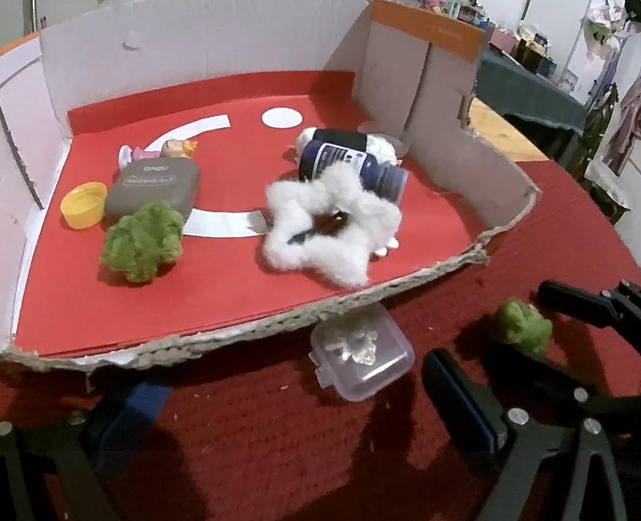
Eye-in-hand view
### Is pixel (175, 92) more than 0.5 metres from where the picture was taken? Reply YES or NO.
NO.

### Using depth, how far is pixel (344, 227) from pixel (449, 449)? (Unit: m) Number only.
0.109

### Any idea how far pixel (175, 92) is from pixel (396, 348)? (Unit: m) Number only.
0.241

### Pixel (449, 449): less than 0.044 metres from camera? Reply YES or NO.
NO.

